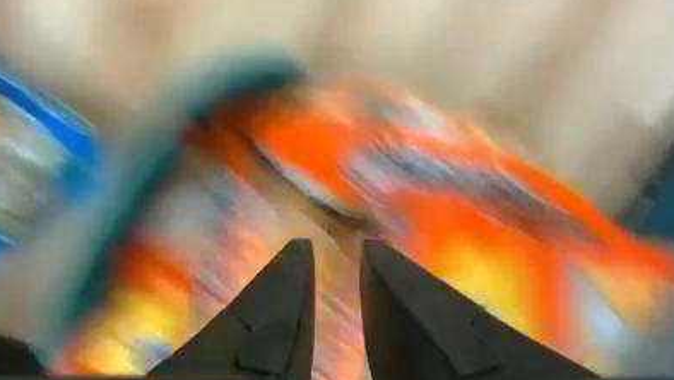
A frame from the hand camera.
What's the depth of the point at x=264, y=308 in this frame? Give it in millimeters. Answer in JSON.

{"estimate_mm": 74}

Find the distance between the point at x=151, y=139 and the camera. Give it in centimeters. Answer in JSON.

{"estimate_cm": 24.2}

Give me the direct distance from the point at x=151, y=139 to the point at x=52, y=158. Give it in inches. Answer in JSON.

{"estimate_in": 1.7}

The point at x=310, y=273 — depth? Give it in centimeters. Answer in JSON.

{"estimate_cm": 8.9}

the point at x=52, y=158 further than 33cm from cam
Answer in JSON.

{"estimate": false}

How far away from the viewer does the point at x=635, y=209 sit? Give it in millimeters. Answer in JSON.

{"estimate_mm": 327}

